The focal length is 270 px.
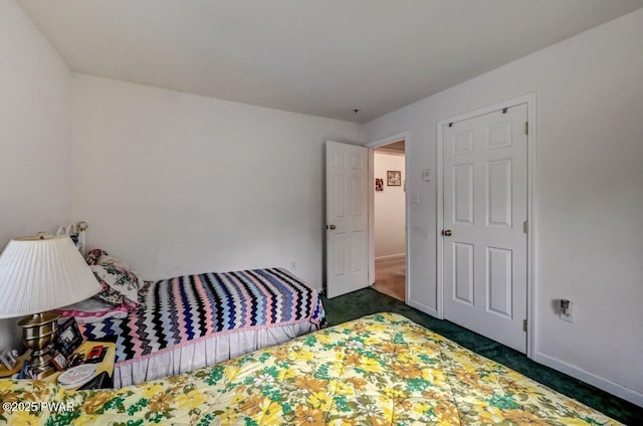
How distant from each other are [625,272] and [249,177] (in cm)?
323

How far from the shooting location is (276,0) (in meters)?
1.51

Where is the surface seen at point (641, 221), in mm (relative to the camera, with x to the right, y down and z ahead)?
(1952, 52, 1651)

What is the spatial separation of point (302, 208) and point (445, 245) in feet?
5.74

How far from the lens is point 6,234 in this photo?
1412mm

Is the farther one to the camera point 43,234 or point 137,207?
point 137,207

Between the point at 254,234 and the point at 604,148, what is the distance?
3.11 meters

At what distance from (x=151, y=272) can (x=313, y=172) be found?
2.17m

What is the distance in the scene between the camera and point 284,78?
8.12 feet

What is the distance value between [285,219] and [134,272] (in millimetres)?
1663

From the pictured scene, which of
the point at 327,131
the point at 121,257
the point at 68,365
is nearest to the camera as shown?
the point at 68,365

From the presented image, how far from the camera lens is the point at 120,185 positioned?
253 centimetres

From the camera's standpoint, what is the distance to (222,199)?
119 inches

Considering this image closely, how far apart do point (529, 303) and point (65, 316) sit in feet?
10.6

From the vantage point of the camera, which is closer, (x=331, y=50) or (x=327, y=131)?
(x=331, y=50)

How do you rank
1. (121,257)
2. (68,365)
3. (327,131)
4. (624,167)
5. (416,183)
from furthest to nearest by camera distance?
(327,131) → (416,183) → (121,257) → (624,167) → (68,365)

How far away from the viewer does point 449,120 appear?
2719 mm

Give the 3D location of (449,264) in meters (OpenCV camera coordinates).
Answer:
(1.32, 0.53, 2.79)

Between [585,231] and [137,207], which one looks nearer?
[585,231]

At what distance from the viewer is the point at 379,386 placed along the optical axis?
3.32 ft

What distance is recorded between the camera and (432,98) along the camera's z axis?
2.88 metres

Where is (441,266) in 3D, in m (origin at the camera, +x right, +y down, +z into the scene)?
(1.27, 0.57, 2.87)

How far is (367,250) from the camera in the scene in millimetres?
3934
